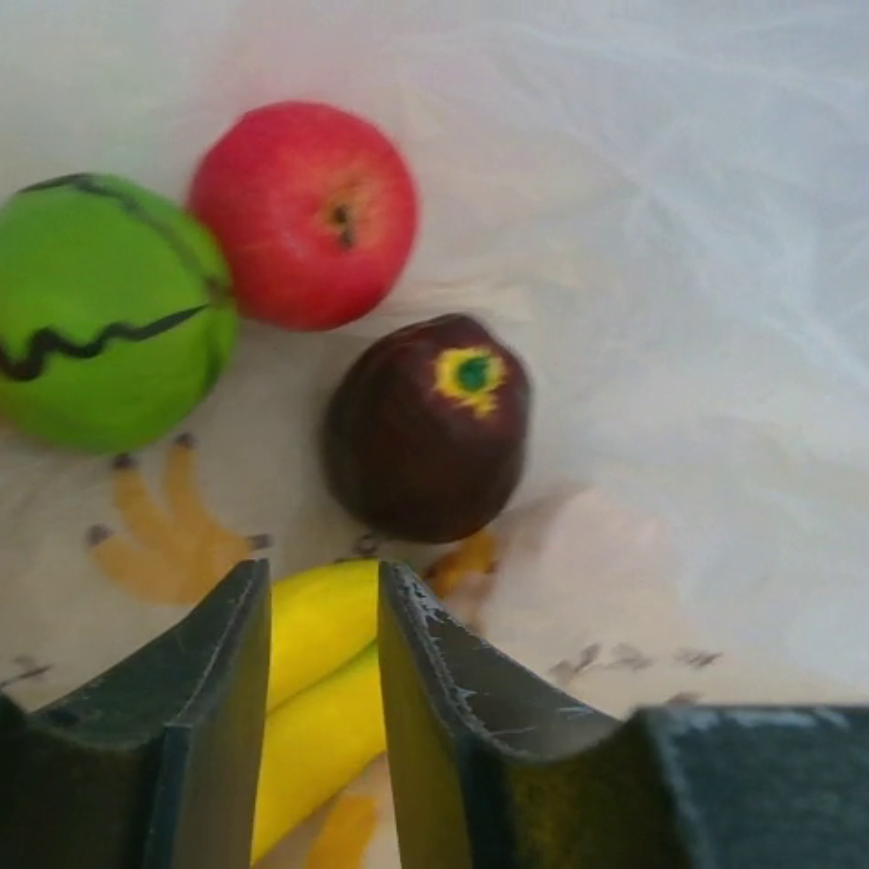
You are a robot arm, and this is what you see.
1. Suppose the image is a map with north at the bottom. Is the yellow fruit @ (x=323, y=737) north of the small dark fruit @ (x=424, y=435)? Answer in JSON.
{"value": "yes"}
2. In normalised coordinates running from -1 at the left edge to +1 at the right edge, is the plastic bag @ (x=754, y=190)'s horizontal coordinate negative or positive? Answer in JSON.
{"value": "positive"}
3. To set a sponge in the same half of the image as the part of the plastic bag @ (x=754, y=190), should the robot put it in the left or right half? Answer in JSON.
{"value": "right"}
